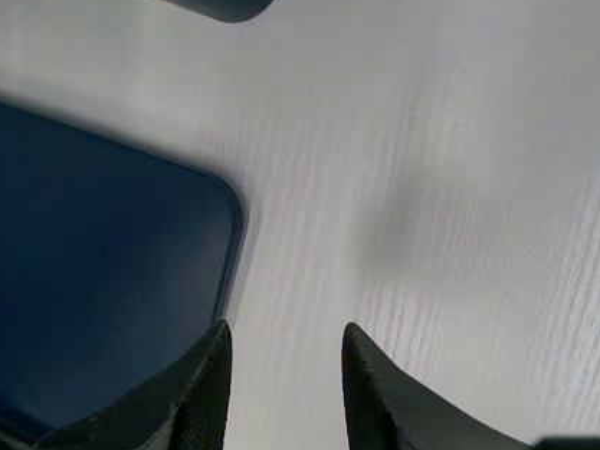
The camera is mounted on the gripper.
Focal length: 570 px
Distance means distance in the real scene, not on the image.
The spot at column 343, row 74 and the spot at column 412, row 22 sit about 3.2 cm from each other.
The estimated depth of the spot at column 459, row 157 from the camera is 22.2 cm.
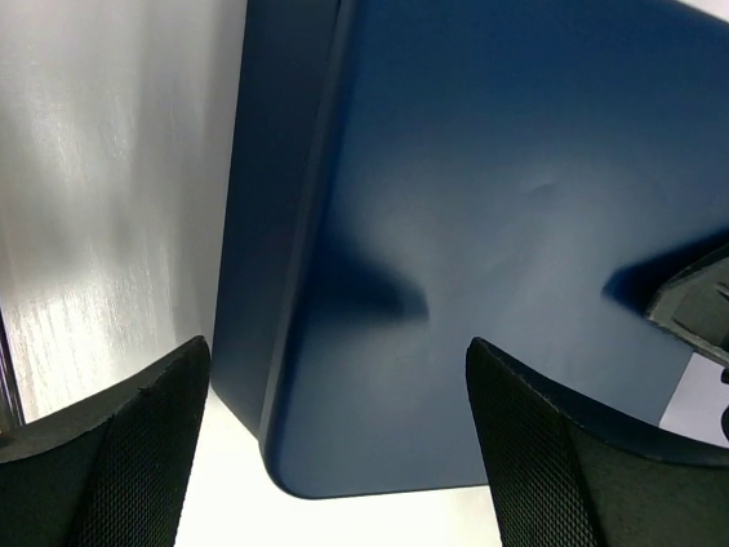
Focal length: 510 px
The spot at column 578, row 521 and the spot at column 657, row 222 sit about 13.7 cm from each other.
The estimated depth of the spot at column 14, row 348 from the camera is 15.8 cm.
